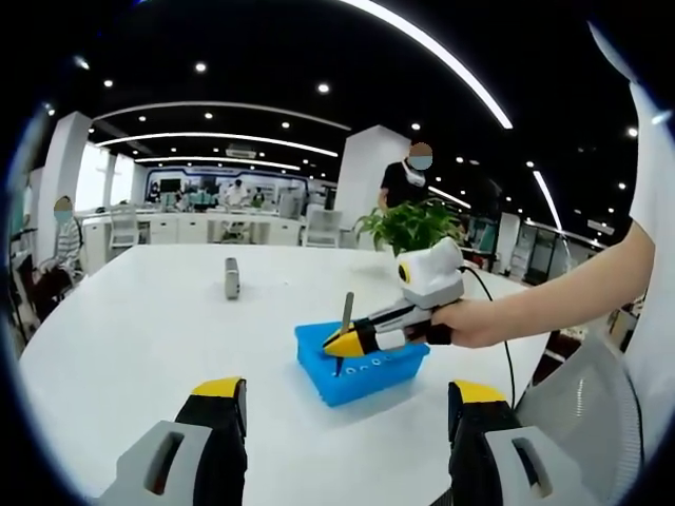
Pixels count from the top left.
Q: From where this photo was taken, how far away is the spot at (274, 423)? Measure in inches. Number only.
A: 7.5
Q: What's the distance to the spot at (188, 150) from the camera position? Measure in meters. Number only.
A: 3.878
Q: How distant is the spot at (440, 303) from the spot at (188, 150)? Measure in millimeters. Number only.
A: 6408
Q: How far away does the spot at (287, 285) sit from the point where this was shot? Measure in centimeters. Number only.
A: 60.4
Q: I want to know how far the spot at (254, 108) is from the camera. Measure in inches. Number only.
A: 105.5
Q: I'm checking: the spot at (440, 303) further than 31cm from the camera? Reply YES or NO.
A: NO
